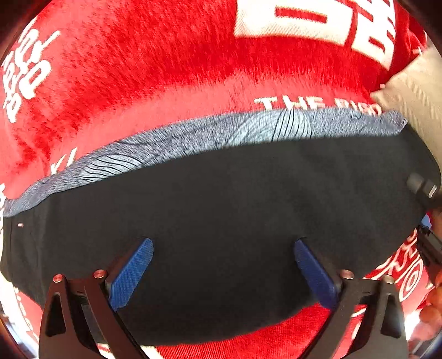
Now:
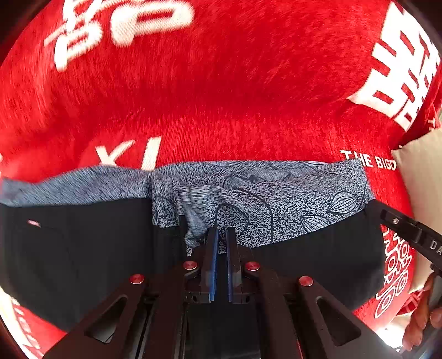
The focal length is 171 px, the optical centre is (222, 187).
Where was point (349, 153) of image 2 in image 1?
[273, 100]
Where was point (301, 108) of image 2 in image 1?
[174, 71]
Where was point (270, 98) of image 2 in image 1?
[132, 78]
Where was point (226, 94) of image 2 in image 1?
[97, 94]
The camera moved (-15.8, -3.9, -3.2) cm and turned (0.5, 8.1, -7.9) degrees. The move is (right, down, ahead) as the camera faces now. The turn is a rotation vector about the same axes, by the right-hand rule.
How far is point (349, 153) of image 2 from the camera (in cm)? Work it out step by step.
Match in image 1: (273, 100)
Lens distortion: too large to triangulate
Estimated depth ≈ 21.1 cm
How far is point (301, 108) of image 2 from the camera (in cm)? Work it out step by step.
Match in image 1: (174, 71)
Lens distortion: too large to triangulate
Estimated depth ≈ 18.1 cm
